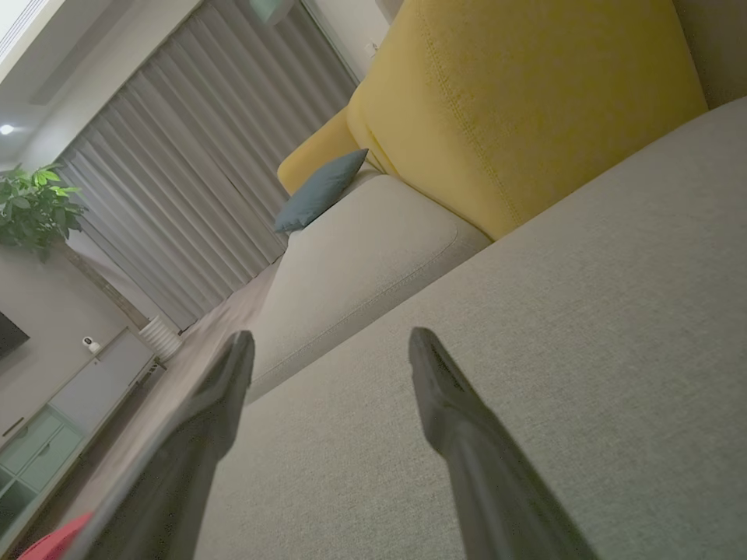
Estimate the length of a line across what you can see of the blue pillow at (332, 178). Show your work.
Physical size ≈ 53.8 cm
Edges: (280, 232), (362, 149)
Size in pixels = √((362 - 280)² + (232 - 149)²) = 117 px
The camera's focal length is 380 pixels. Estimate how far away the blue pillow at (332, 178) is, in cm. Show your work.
Depth = focal length × physical size / size in pixels = 380 × 53.8 / 117 = 174.7 cm
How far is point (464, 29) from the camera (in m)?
0.457
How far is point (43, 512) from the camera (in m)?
2.280
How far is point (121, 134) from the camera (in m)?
3.553
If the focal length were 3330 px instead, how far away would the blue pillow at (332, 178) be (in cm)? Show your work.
Depth = focal length × physical size / size in pixels = 3330 × 53.8 / 117 = 1531.2 cm
